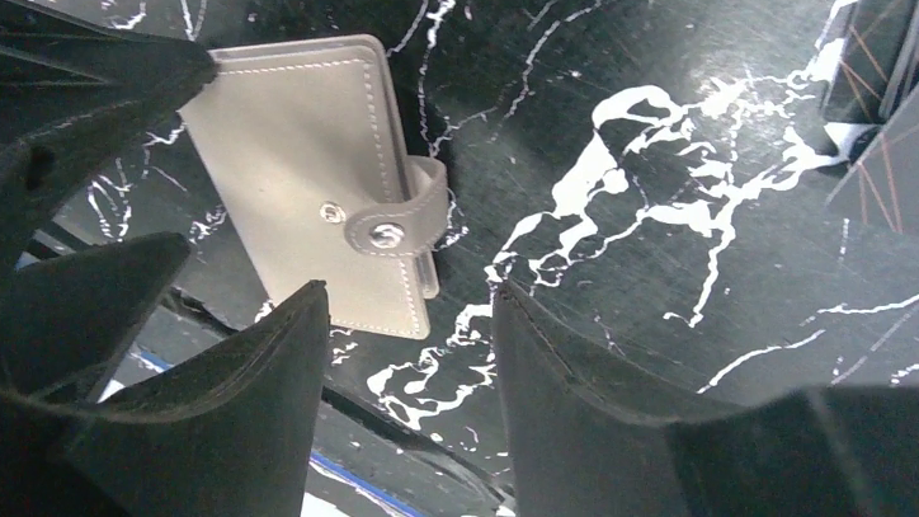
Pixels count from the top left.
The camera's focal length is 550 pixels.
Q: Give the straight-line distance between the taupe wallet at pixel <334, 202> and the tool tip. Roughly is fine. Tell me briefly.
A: 5 centimetres from the fingertips.
